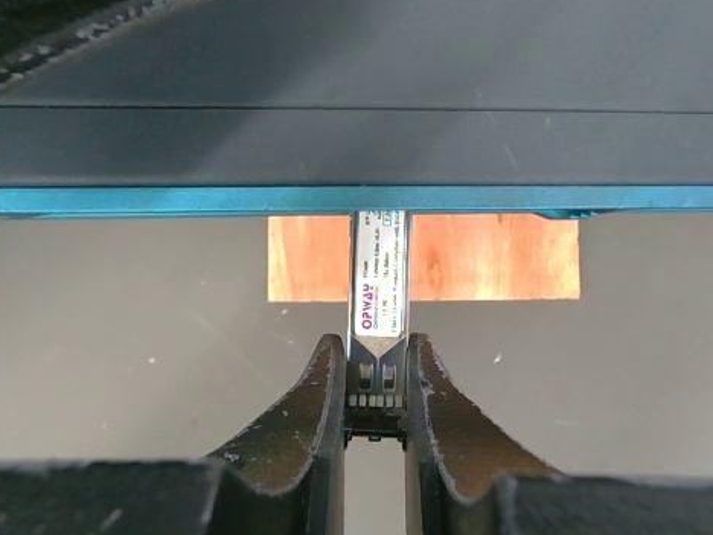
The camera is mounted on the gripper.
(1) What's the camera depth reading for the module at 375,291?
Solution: Around 130 mm.
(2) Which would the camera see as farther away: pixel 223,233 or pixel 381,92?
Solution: Looks like pixel 223,233.
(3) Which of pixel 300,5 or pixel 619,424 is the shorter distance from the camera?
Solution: Pixel 300,5 is nearer.
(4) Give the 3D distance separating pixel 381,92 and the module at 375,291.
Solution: About 42 mm, straight-line.
